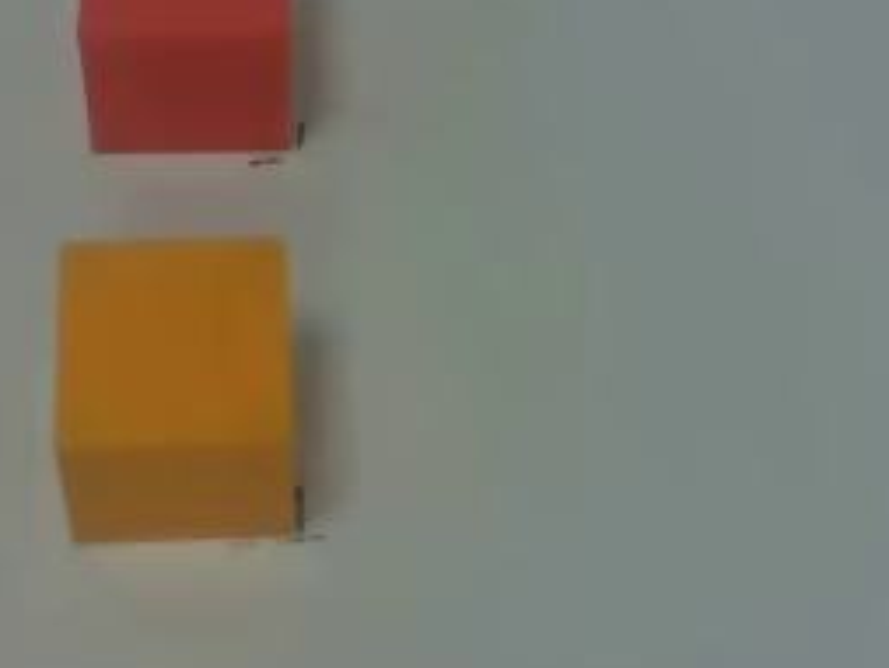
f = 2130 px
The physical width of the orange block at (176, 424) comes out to 4.0 centimetres.
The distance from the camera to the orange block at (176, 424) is 36.0 centimetres.
